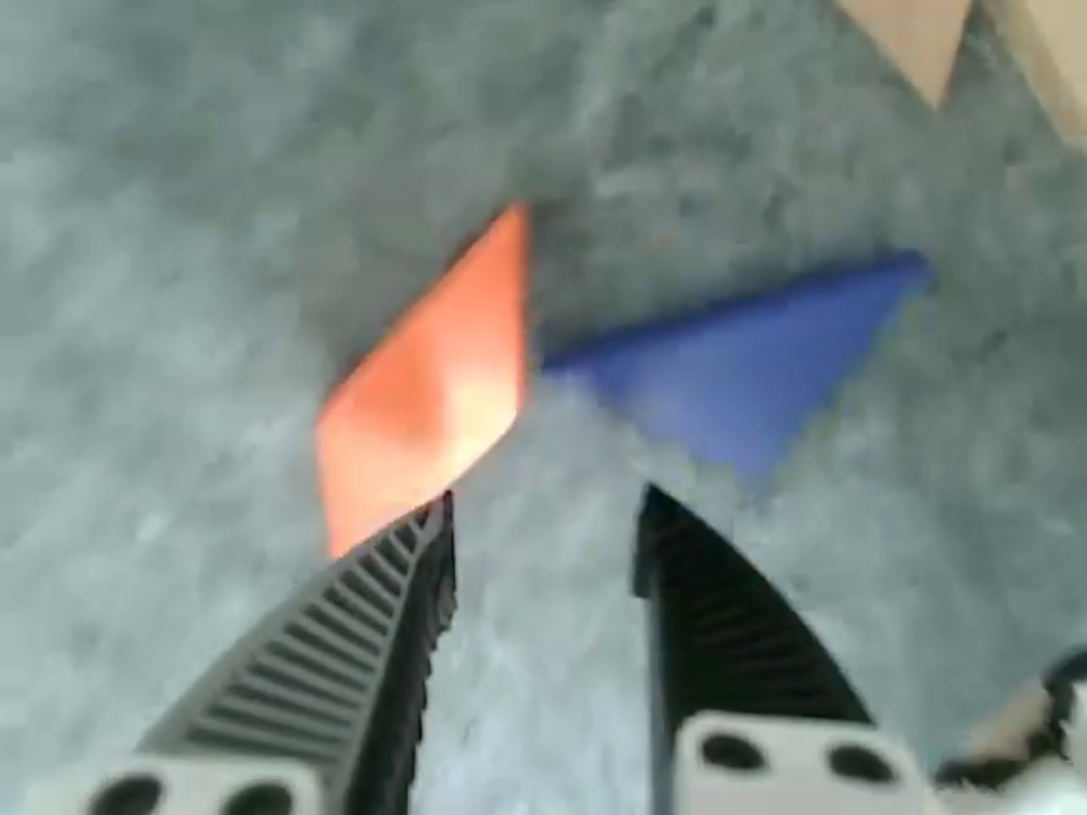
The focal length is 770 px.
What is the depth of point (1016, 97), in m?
0.127
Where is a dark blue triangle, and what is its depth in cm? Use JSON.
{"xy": [726, 381], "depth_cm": 14.0}
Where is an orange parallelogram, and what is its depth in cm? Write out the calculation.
Position in the image: (435, 394)
Endpoints: (384, 338), (493, 443)
Apparent span = √((493 - 384)² + (443 - 338)²) = 151 px
Real span ≈ 2.7 cm
Distance = focal length · real span / apparent span = 770 · 2.7 / 151 = 13.8 cm
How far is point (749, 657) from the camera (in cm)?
9.0
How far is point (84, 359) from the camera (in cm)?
12.7
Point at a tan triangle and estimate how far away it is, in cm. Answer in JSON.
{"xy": [919, 33], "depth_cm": 11.1}
